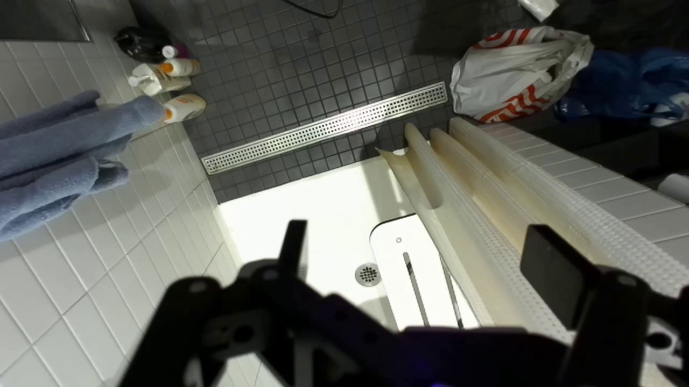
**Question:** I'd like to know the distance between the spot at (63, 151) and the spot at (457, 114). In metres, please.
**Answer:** 1.32

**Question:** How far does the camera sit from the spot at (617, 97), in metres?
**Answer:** 1.33

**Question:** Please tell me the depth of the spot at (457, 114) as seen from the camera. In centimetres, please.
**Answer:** 158

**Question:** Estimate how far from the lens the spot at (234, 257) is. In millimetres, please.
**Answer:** 1742

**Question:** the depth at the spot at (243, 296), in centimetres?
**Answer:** 11

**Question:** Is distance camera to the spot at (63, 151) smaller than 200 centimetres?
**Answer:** Yes.

